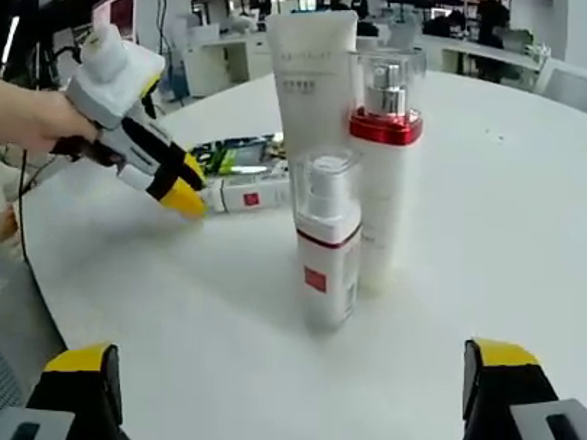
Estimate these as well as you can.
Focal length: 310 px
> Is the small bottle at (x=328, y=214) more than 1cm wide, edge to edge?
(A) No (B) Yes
B
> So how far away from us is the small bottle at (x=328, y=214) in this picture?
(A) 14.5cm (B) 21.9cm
A
